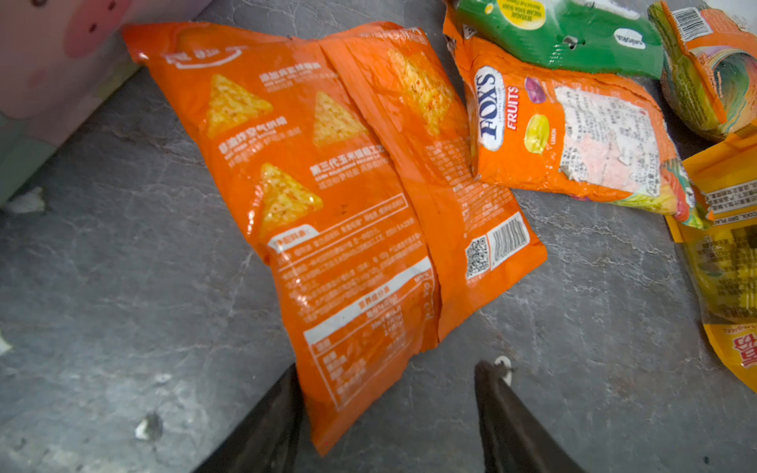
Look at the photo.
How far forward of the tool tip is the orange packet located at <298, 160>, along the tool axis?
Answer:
About 0.022 m along the axis.
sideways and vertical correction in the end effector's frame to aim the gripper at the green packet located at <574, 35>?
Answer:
To center the green packet located at <574, 35> on the tool axis, the gripper moves 0.098 m right and 0.108 m up.
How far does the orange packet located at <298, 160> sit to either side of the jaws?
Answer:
For the orange packet located at <298, 160>: 0.027 m left.
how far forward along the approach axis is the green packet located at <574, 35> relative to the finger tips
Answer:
Approximately 0.103 m.
